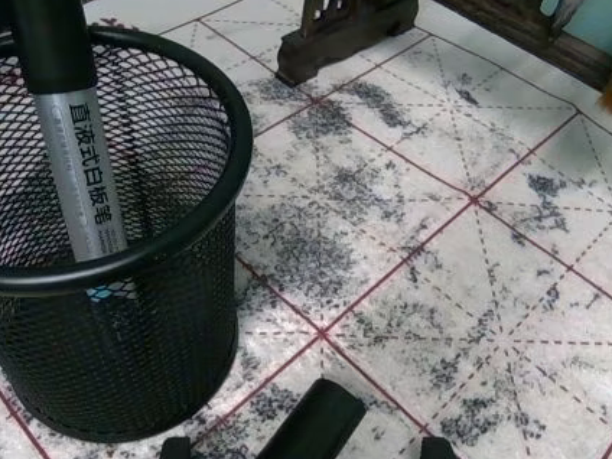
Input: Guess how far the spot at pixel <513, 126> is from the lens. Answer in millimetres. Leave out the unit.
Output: 300
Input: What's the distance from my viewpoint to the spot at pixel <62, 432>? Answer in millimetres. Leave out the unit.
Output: 175
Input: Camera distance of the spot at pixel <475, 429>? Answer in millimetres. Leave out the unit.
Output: 193
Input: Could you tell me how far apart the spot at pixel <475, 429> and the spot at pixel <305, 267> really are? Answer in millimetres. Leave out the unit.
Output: 88
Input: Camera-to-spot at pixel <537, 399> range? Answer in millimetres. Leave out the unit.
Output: 202
